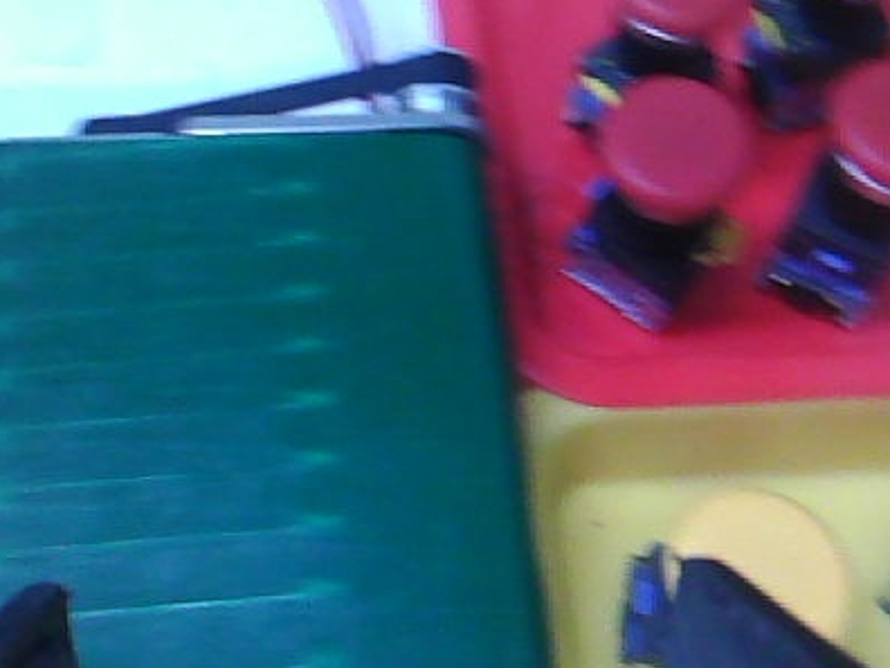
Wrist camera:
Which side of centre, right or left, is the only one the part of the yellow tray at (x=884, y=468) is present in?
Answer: right
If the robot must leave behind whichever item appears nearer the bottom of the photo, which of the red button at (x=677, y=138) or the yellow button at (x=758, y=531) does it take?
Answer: the red button
